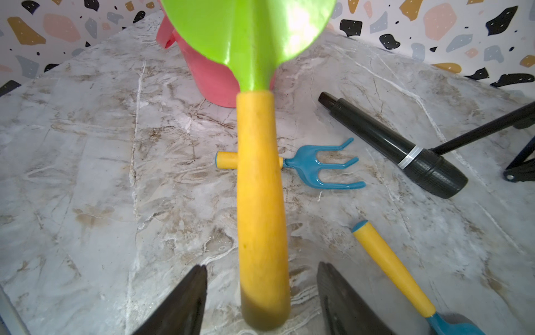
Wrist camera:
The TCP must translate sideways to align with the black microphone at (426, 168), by 9 in right.
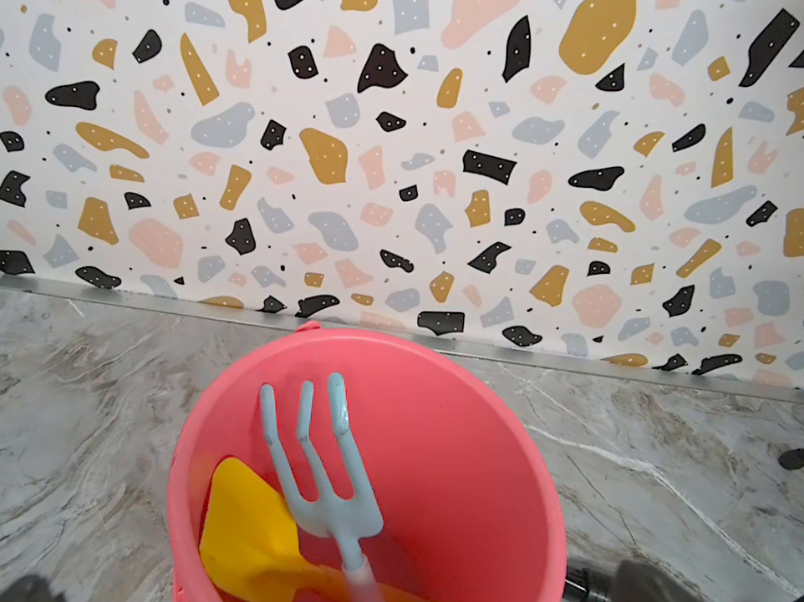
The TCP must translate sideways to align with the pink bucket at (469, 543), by 3 in right.
